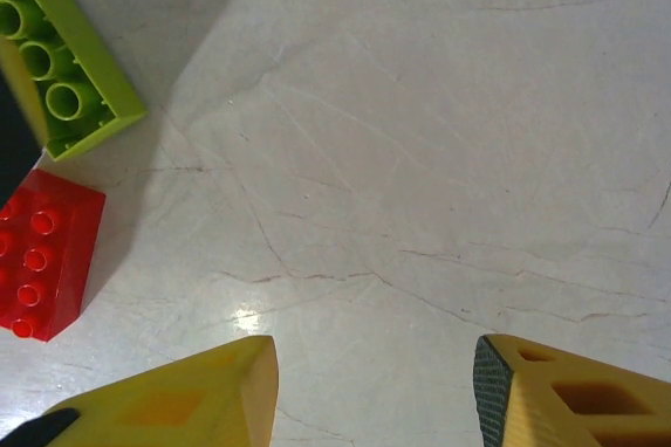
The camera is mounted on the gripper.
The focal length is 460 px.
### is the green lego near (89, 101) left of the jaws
yep

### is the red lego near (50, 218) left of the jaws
yep

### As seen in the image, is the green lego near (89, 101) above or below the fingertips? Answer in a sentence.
In the image, the green lego near (89, 101) is above the fingertips.

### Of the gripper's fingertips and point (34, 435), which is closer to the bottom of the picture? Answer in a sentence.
Point (34, 435) is closer to the bottom edge than the gripper's fingertips.

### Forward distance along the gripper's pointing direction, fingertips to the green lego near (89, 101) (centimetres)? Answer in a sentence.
Projected onto the approach axis, the distance from the fingertips to the green lego near (89, 101) comes to 9.2 cm.

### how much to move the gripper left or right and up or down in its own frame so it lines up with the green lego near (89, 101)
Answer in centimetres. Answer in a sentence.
The sideways and vertical offset from the gripper's axis to the green lego near (89, 101) is 10.2 cm left and 2.8 cm up.

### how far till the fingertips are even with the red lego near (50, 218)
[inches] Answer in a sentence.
In the pointing direction, the distance still to close between the jaws and the red lego near (50, 218) is 3.1 in.

